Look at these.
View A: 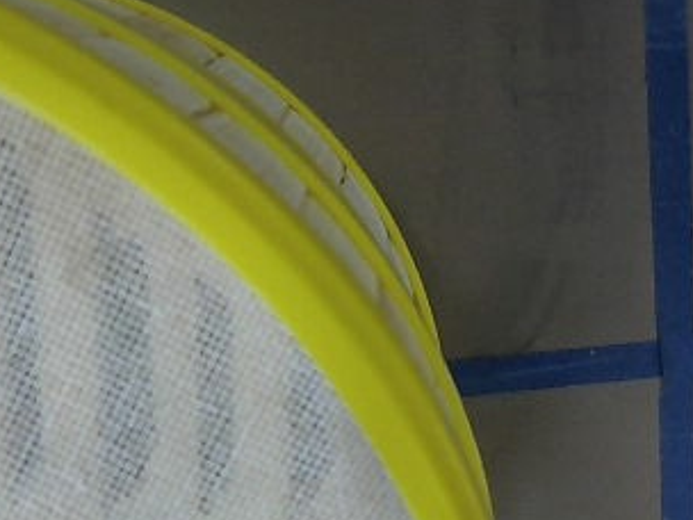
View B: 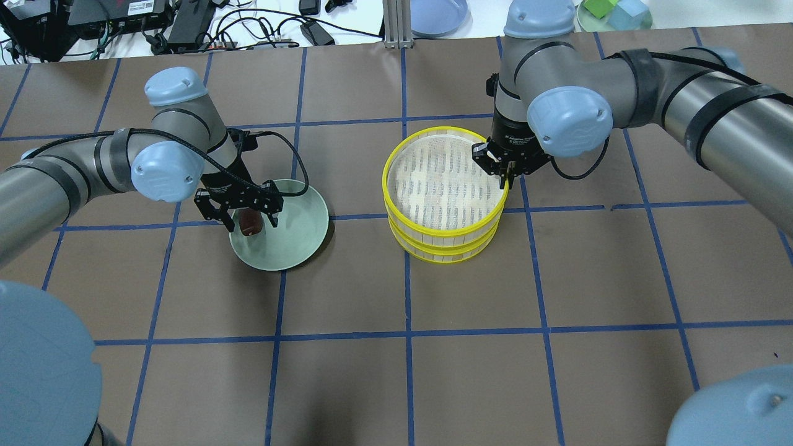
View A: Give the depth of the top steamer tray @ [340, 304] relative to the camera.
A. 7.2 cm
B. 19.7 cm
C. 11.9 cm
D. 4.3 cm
C.

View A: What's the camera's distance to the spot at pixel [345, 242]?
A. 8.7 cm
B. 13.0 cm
B.

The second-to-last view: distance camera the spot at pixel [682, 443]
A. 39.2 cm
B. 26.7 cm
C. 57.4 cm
B.

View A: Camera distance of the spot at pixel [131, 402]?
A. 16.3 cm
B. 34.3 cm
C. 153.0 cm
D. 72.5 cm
A.

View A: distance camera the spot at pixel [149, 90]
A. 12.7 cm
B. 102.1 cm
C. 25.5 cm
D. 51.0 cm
A.

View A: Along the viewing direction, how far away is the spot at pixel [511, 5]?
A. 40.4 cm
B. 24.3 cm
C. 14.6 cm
B.

